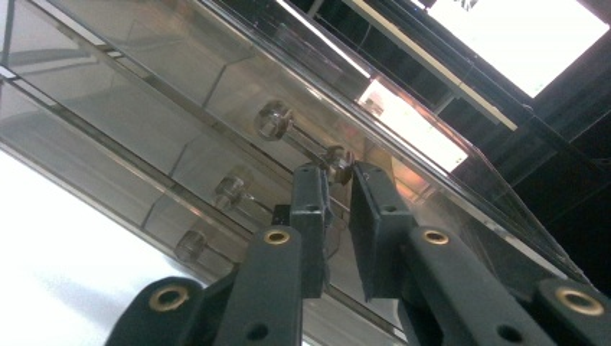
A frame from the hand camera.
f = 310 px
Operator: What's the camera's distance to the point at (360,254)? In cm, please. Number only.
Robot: 8.5
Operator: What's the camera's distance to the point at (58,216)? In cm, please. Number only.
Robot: 12.7
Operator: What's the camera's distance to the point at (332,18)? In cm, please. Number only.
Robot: 156.0
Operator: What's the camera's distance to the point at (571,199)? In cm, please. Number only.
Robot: 125.8
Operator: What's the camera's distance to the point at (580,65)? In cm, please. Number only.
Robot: 130.0
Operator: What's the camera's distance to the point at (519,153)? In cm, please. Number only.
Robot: 165.5
